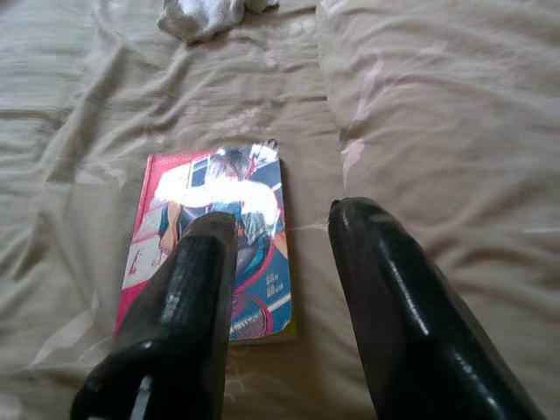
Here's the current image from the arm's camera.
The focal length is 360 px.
the spot at <241, 155> depth: 14.5 inches
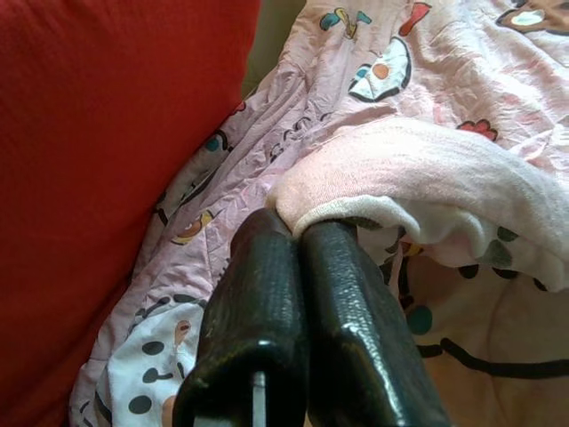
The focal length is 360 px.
the spot at <502, 35> depth: 19.6 inches
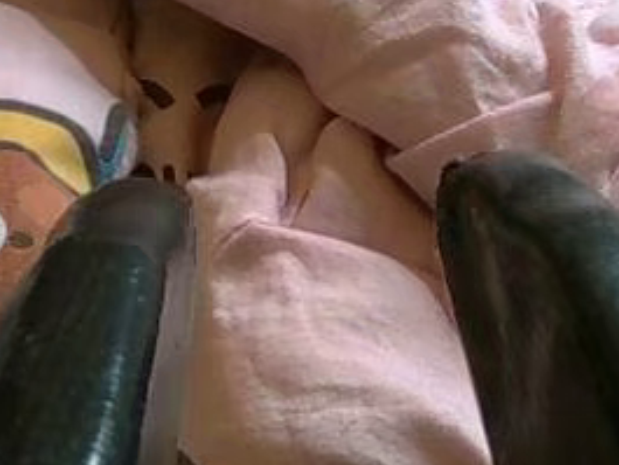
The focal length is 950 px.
the spot at <356, 260> depth: 6.3 inches
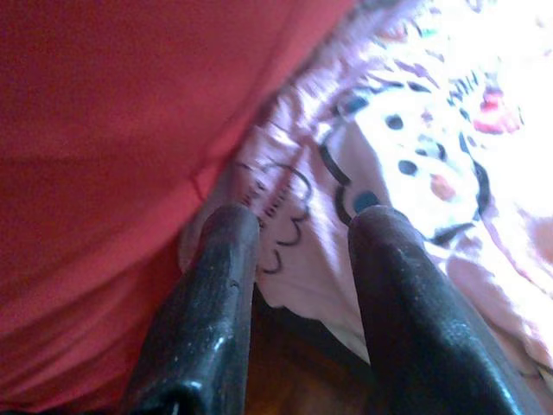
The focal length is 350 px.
the spot at <352, 28> depth: 18.7 inches
